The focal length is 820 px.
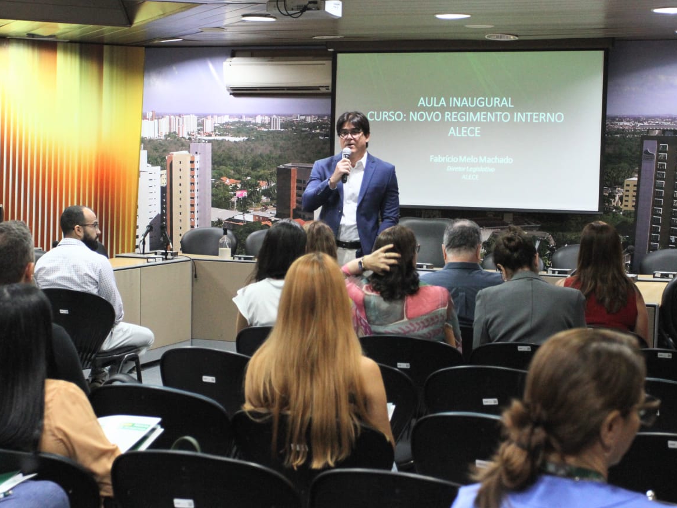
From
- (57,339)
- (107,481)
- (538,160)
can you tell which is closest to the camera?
(107,481)

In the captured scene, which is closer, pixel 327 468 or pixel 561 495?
pixel 561 495

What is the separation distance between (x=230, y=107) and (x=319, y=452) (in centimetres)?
771

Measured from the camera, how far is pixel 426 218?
8.40 m

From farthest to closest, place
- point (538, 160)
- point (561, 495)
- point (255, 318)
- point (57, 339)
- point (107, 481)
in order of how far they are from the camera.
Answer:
point (538, 160) > point (255, 318) > point (57, 339) > point (107, 481) > point (561, 495)

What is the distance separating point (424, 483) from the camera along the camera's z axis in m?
1.75

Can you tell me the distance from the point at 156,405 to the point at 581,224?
658 cm

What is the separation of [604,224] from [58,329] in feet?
8.29

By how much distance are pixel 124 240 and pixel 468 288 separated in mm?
6488

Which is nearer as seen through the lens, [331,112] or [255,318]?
[255,318]

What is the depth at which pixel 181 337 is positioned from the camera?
6.83 metres

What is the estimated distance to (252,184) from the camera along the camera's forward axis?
31.3ft

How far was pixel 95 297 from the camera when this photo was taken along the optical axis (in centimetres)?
453

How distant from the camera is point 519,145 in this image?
8.28m

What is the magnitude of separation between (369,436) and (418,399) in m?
0.97

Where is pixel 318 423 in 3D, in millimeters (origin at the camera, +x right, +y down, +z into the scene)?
(-53, 458, 2227)

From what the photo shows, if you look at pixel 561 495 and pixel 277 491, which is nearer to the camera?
pixel 561 495

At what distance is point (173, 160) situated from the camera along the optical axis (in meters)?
9.72

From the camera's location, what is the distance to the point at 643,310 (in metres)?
3.96

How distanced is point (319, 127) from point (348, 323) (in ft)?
22.9

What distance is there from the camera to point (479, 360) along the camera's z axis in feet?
11.2

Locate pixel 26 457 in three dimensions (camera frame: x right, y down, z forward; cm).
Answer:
(-74, 48, 194)

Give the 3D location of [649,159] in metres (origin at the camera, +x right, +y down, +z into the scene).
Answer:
(3.07, -0.94, 8.09)
